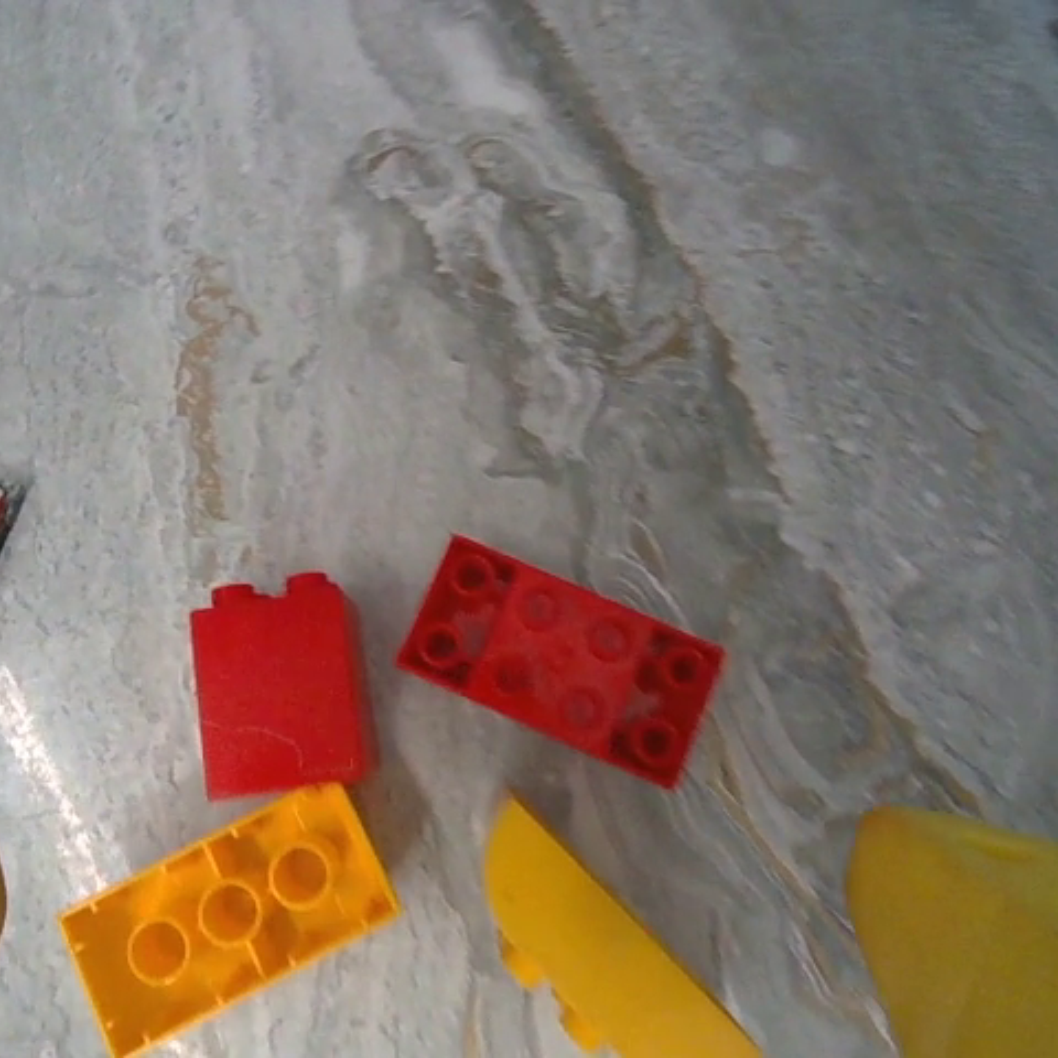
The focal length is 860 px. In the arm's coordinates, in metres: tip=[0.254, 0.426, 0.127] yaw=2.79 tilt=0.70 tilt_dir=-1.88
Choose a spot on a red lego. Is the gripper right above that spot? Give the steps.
Red lego: pixel (530, 644)
Going straight down, the gripper lands at: (446, 805)
Offset right in the image ≈ 0.020 m
Offset up in the image ≈ 0.034 m
Image right, in the arm's axes = (cos(yaw), sin(yaw)) = (cos(2.79), sin(2.79)) = (-0.939, 0.344)
Image up, in the arm's axes = (-sin(yaw), cos(yaw)) = (-0.344, -0.939)
Move = offset right * image right + offset up * image up = 0.020 * (-0.939, 0.344) + 0.034 * (-0.344, -0.939) = (-0.030, -0.025) m
Goal = tip + move = (0.254, 0.426) + (-0.030, -0.025) = (0.224, 0.401) m
Length of the move = sqrt((-0.030)^2 + (-0.025)^2) = 0.039 m
Lined up (within 0.02 m)? 0.039 >= 0.02, so no
